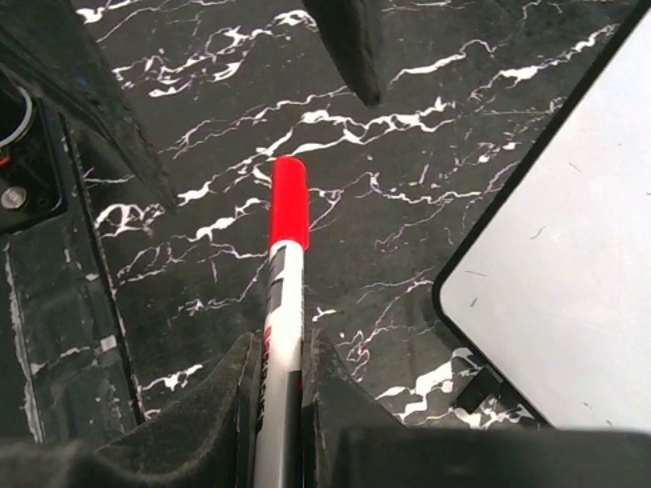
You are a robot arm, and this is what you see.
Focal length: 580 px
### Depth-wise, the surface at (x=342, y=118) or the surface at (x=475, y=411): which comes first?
the surface at (x=475, y=411)

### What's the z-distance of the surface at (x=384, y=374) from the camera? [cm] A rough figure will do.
roughly 36 centimeters

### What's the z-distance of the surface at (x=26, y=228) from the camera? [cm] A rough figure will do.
roughly 43 centimeters

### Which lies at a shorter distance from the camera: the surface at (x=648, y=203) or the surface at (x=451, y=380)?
the surface at (x=648, y=203)

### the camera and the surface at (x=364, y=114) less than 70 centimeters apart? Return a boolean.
true

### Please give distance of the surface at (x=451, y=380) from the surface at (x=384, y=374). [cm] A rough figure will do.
roughly 4 centimeters

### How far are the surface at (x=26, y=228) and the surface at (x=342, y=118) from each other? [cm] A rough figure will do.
roughly 26 centimeters

